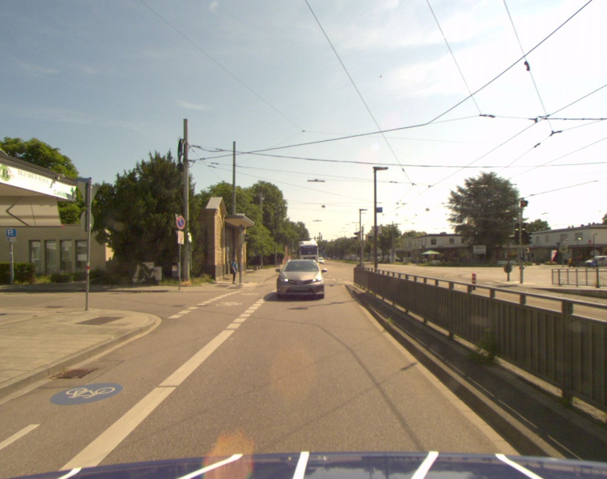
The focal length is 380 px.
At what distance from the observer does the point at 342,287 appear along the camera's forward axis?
64.7 feet

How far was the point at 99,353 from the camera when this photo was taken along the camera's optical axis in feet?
21.5

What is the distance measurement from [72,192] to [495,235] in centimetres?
7973

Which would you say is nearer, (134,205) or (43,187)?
(43,187)

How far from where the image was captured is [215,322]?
972 centimetres

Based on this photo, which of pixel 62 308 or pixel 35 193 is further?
pixel 62 308

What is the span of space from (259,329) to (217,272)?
15455mm

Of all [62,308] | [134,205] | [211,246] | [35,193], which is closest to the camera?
[35,193]

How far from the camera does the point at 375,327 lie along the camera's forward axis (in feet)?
28.4

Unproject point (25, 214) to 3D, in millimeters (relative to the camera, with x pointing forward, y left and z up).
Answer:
(9962, 7215, 618)

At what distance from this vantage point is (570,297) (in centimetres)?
1566

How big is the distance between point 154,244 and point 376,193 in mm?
11823

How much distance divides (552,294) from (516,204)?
60.3 metres

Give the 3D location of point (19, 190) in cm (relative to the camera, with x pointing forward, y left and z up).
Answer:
(862, 637, 108)

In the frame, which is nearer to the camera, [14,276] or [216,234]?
[14,276]

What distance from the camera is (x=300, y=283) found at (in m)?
13.2

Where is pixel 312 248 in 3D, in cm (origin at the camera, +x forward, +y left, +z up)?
(5074, -115, -128)

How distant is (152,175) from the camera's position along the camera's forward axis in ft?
66.4

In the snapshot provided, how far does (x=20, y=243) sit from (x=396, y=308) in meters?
24.2

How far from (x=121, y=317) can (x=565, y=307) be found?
14.0m

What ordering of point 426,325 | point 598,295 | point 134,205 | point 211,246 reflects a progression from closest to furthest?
point 426,325 → point 598,295 → point 134,205 → point 211,246

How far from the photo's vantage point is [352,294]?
16.0 m

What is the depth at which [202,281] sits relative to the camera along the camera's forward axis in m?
21.3
